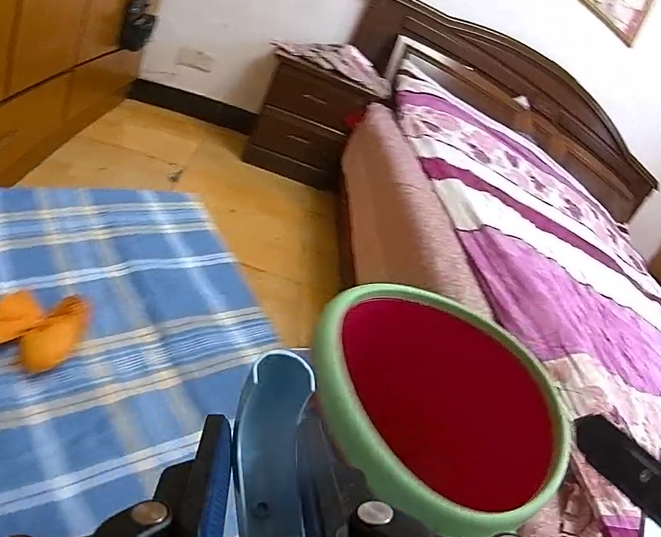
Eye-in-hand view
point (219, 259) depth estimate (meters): 0.38
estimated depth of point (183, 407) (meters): 0.25
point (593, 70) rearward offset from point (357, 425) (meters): 1.68
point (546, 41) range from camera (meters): 1.87
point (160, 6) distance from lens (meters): 1.73
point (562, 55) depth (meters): 1.91
